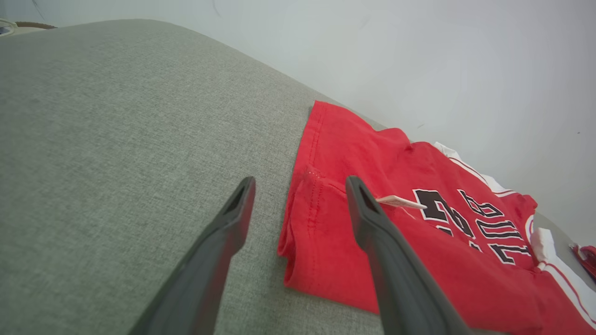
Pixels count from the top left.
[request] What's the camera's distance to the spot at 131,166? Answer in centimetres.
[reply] 13.3 cm from the camera.
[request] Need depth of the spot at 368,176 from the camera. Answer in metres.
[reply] The spot at 368,176 sits about 0.210 m away.
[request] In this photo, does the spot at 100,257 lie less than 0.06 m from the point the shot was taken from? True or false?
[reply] false
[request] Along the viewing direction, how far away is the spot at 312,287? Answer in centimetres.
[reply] About 12.1 cm from the camera.
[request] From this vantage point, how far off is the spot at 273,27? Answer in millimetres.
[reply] That's 464 mm.
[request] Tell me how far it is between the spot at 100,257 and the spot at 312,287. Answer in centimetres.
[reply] Around 10.4 cm, point to point.
